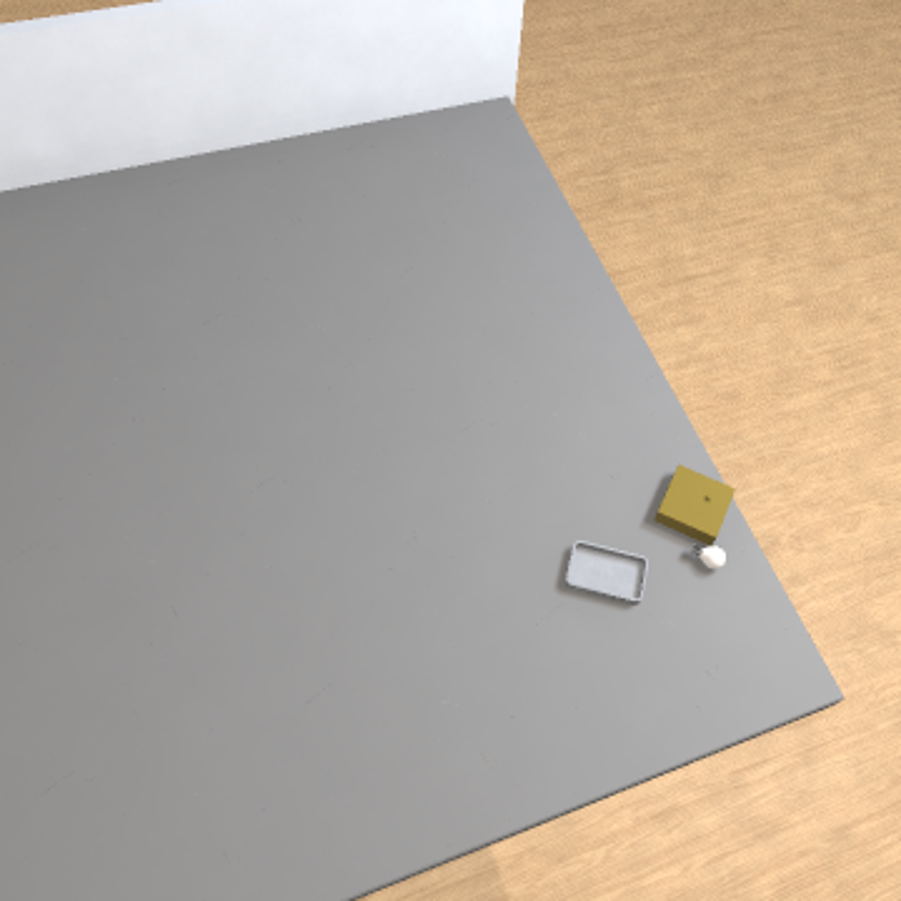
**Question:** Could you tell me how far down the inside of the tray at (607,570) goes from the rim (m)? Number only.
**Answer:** 0.01

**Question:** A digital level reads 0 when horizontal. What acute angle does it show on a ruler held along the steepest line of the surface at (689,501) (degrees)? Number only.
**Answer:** 0

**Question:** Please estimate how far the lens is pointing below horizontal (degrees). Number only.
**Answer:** 59

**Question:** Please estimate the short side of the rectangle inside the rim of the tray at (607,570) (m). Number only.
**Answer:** 0.05

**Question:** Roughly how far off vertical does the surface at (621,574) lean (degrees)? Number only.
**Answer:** 89

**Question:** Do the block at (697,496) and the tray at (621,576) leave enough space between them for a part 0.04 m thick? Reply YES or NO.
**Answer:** YES

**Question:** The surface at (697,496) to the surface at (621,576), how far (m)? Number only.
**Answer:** 0.13

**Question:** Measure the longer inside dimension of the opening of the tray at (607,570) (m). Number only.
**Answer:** 0.08

